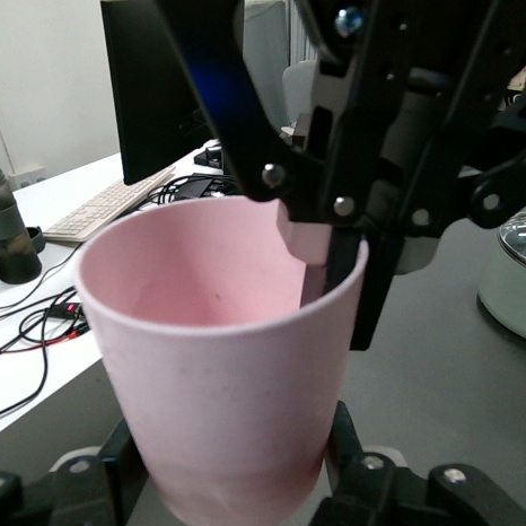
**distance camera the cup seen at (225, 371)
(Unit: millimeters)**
It's about 82mm away.

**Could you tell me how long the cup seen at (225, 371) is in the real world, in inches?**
That's around 3.7in.

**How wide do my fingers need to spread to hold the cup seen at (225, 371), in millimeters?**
The cup seen at (225, 371): about 58mm.

